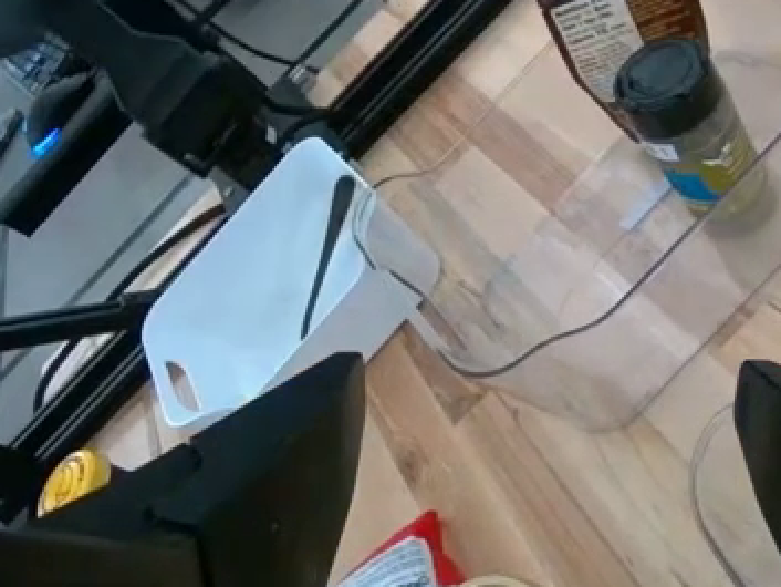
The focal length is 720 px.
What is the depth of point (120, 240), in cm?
251.7
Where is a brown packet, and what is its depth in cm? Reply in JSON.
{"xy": [616, 3], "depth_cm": 36.9}
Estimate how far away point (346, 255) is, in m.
0.539
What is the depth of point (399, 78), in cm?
63.7
